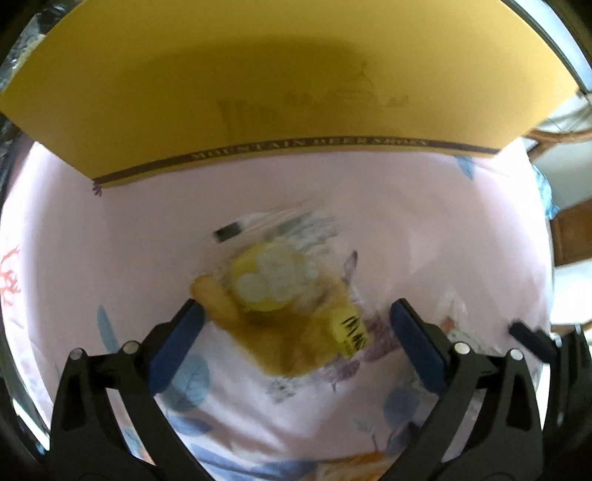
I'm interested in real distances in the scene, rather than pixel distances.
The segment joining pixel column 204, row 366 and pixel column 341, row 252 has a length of 3.4 inches.
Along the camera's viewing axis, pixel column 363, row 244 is 4.1 inches out.
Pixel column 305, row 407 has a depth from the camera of 3.5 inches.
